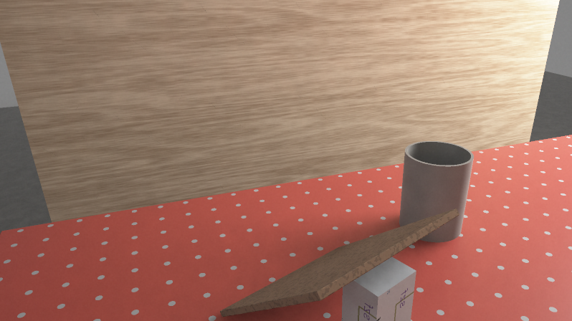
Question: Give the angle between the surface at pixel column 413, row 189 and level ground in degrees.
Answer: 89°

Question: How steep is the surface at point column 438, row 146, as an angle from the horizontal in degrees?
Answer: 89°

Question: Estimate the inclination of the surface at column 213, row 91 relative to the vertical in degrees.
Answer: 0°

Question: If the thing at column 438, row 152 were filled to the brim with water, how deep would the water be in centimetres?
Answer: 8.9 cm

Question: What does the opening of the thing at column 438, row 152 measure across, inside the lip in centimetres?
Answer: 6.6 cm

